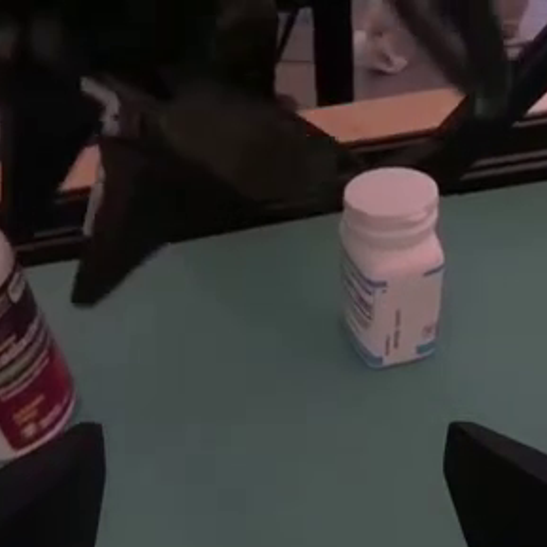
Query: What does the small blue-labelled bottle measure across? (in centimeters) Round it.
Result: 4
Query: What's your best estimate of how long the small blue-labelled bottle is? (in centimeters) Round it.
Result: 9
